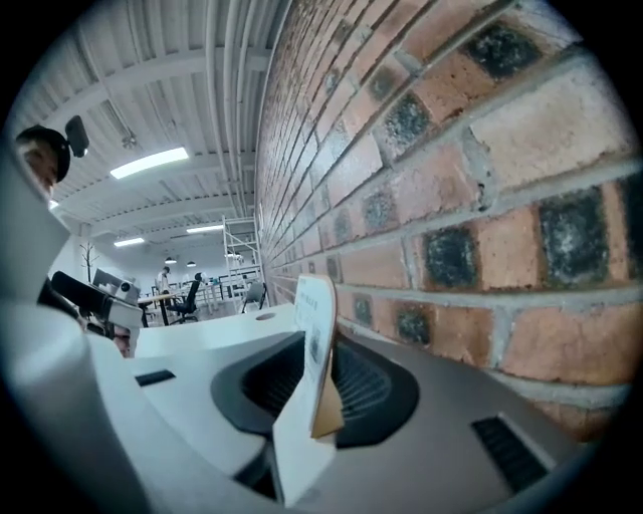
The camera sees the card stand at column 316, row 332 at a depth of 4.0 in.
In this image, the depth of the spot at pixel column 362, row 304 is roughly 7.8 in.
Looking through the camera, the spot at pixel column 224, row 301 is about 154.8 in away.
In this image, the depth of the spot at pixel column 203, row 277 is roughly 120.5 in.
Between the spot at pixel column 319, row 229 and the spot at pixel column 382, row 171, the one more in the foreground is the spot at pixel column 382, row 171.
